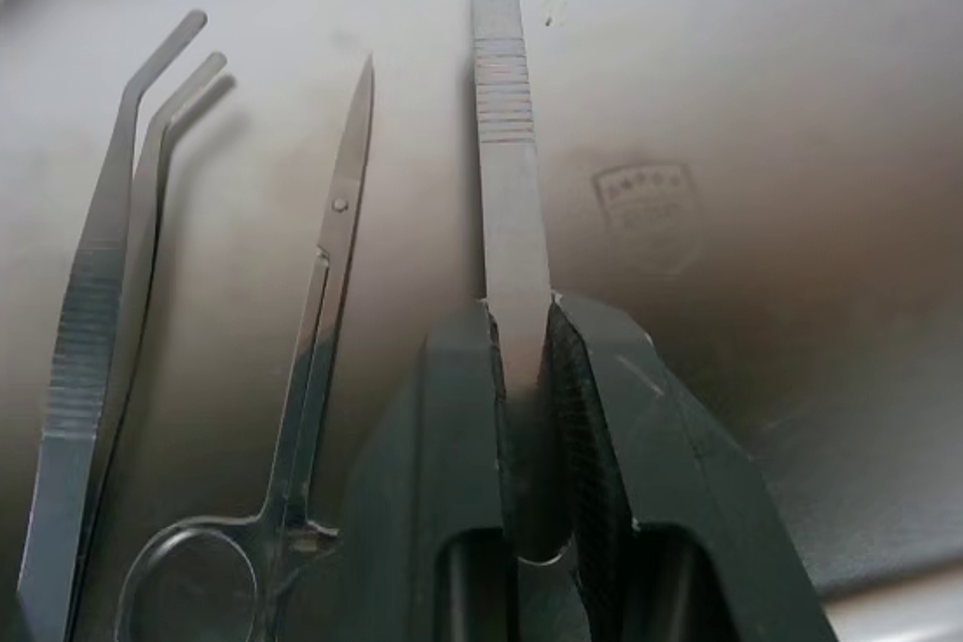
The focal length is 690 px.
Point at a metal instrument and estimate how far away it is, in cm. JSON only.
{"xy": [74, 459], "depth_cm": 10.7}
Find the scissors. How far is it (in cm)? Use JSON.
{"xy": [278, 538], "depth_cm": 10.1}
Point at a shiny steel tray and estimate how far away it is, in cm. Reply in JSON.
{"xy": [867, 13], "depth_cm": 16.3}
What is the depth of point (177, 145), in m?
0.137
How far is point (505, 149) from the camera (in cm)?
11.2
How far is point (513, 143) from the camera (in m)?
0.113
